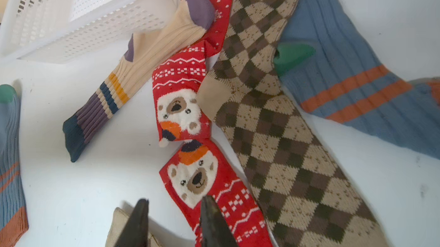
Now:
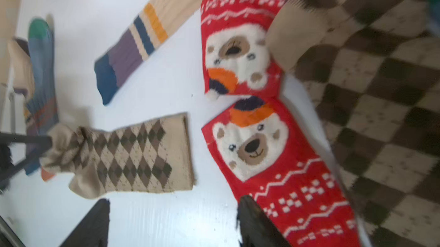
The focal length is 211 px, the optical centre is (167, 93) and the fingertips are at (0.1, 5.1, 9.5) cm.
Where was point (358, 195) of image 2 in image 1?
[262, 202]
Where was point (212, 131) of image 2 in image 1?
[167, 172]
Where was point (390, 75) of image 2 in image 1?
[265, 119]
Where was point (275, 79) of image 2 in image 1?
[206, 126]
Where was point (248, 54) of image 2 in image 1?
[186, 109]
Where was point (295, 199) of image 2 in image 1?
[225, 211]
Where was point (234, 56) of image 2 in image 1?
[176, 111]
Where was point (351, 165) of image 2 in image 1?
[256, 181]
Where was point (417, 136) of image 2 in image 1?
[285, 156]
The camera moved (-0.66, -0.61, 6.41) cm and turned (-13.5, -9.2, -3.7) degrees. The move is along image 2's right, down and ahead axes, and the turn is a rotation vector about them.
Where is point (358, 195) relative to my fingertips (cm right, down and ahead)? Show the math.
In image 1: (262, 202)
Lens distortion: small
With the camera's turn undone = (262, 202) rotated by (13.5, 9.2, 3.7) degrees = (289, 158)
Disparity in x = 289 - 358 = -69 px
Pixels from centre = 289 - 167 = 122 px
Depth = (focal length · move right - pixels from centre · move ahead) / disparity = (211 · (-0.66) - 122 · 6.41) / (-69) = (-139.26 - 782.02) / (-69) = -921.28 / (-69) = 13.4 cm
Right of the camera ≈ 12.2 cm
Down from the camera ≈ 6.0 cm
Offset = (right, down, depth) - fingertips = (12.2, 6.0, 13.4) - (0.1, 5.1, 9.5) = (12.1, 0.9, 3.9) cm
Between the fingers? no
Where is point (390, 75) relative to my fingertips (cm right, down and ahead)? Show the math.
In image 1: (265, 119)
Lens distortion: small
With the camera's turn undone = (265, 119) rotated by (13.5, 9.2, 3.7) degrees = (309, 77)
Disparity in x = 309 - 390 = -81 px
Pixels from centre = 309 - 167 = 142 px
Depth = (focal length · move right - pixels from centre · move ahead) / disparity = (211 · (-0.66) - 142 · 6.41) / (-81) = (-139.26 - 910.22) / (-81) = -1049.48 / (-81) = 13.0 cm
Right of the camera = (x - centre x) · depth / focal length = (390 - 167) · 13.0 / 211 = 13.7 cm
Down from the camera = (y - centre y) · depth / focal length = (75 - 93) · 13.0 / 211 = -1.1 cm
Offset = (right, down, depth) - fingertips = (13.7, -1.1, 13.0) - (0.1, 5.1, 9.5) = (13.6, -6.2, 3.5) cm
Between the fingers? no
